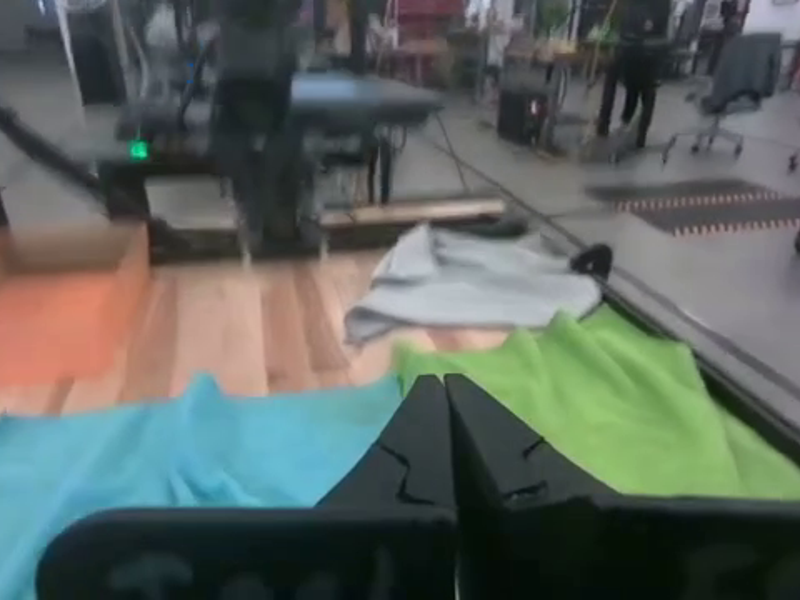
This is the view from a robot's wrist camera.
Question: Hooking the teal cloth near (210, 449) and towing it leftward across the picture would take it which way, away from the centre or toward the centre?
Options: toward the centre | away from the centre
Answer: away from the centre

Question: With the camera turning rightward, would whatever is at the centre of the current view leave the shot earlier or later than the green towel near (597, 382)?
Options: earlier | later
Answer: earlier

